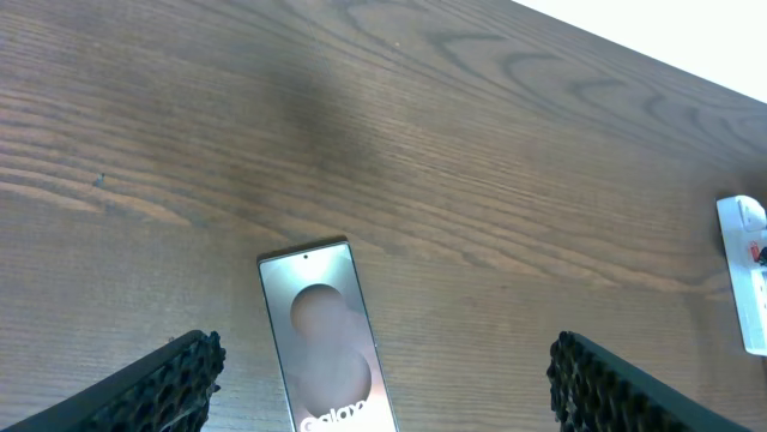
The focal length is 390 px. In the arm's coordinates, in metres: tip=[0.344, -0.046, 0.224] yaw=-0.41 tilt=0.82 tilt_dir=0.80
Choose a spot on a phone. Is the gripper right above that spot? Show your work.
Phone: pixel (339, 401)
Where the gripper would land: (278, 341)
Offset right in the image ~ 0.051 m
Offset up in the image ~ -0.044 m
Image right, in the arm's axes = (cos(yaw), sin(yaw)) = (cos(-0.41), sin(-0.41)) = (0.917, -0.399)
Image up, in the arm's axes = (-sin(yaw), cos(yaw)) = (0.399, 0.917)
Move = offset right * image right + offset up * image up = 0.051 * (0.917, -0.399) + (-0.044) * (0.399, 0.917) = (0.029, -0.061) m
Goal = tip + move = (0.344, -0.046) + (0.029, -0.061) = (0.373, -0.107) m
Distance to move = sqrt(0.029**2 + (-0.061)**2) = 0.068 m
Lined up (within 0.02 m)? 0.068 >= 0.02, so no
